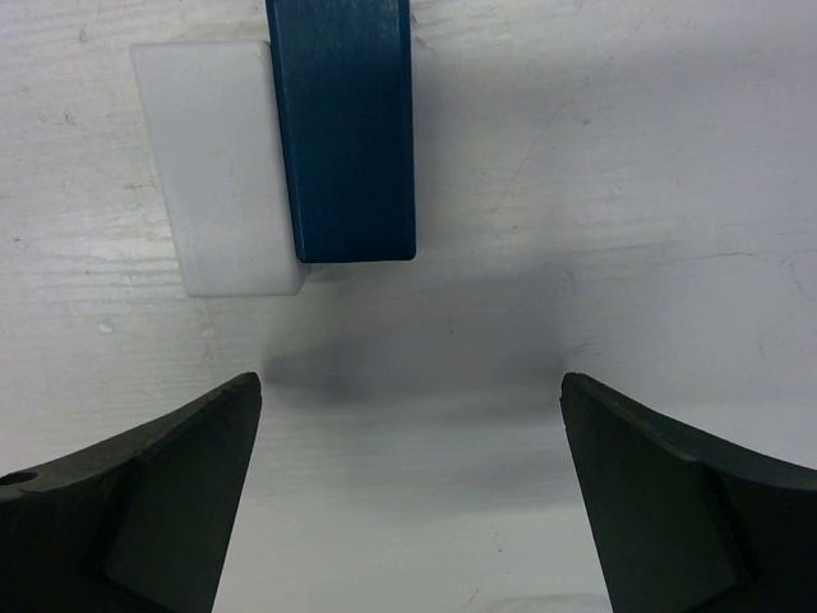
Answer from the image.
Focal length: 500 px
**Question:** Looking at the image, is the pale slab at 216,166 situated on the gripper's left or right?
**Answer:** left

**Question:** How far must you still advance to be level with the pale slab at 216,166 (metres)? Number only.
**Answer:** 0.017

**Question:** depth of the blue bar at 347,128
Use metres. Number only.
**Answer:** 0.110

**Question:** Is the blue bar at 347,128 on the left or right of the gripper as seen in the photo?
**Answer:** left

